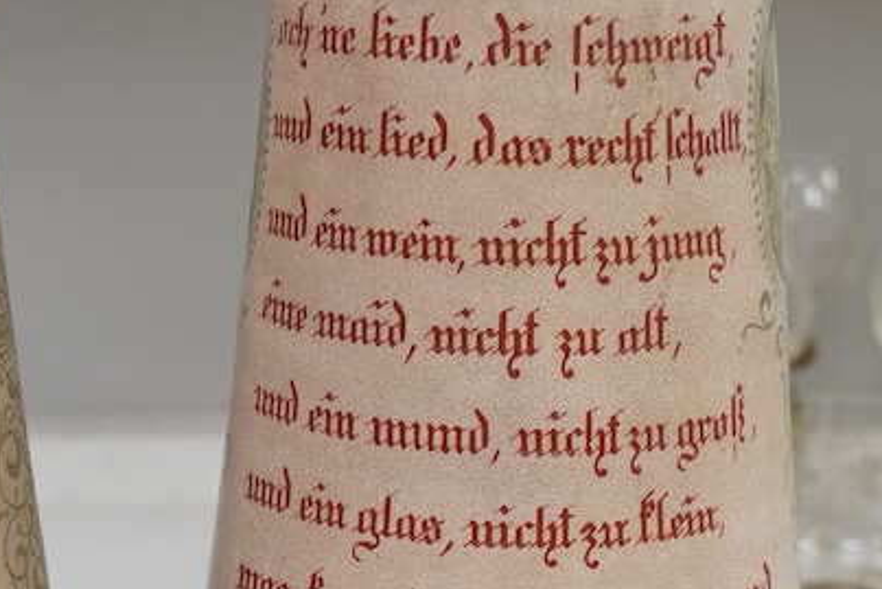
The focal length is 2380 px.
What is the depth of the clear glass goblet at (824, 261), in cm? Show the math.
Opposite edges: (808, 153), (808, 365)
Physical size ~ 10.8 cm
Size in the image = 365 - 153 = 212 px
Depth = focal length * physical size / size in the image = 2380 * 10.8 / 212 = 121.2 cm
